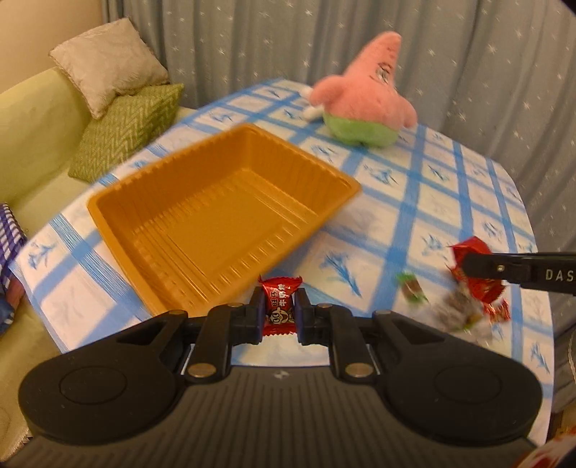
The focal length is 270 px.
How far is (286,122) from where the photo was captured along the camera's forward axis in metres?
0.554

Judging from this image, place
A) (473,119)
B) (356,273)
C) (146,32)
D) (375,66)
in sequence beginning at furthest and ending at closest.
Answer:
(146,32) → (473,119) → (375,66) → (356,273)

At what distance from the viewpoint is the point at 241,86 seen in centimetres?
93.1

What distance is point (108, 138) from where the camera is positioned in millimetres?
780

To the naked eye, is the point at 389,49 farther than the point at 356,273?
Yes

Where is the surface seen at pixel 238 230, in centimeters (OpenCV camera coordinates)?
(-5.5, 0.3, 34.0)

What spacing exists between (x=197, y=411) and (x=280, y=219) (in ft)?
1.047

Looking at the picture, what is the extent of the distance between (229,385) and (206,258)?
0.261m

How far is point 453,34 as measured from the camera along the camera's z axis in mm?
452

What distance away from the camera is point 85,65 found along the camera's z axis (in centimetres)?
69.4

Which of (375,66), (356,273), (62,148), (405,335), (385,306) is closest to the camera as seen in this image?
(405,335)

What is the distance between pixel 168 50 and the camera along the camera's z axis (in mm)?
920

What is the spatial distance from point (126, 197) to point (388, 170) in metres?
0.437

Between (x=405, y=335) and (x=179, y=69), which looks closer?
(x=405, y=335)

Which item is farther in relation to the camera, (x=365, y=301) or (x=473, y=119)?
(x=473, y=119)

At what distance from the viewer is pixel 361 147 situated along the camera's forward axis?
51.6 centimetres

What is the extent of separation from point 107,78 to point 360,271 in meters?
1.098

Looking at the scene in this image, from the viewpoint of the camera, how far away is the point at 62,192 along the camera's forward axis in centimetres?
79.1

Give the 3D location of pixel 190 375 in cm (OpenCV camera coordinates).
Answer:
(-2.2, 3.7, 5.7)

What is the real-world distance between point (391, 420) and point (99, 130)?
1106 millimetres

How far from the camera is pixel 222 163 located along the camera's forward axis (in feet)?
1.280

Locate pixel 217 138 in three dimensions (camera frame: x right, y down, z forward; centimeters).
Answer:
(-9.2, -13.1, 36.8)

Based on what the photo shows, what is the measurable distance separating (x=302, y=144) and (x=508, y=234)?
1.499 ft
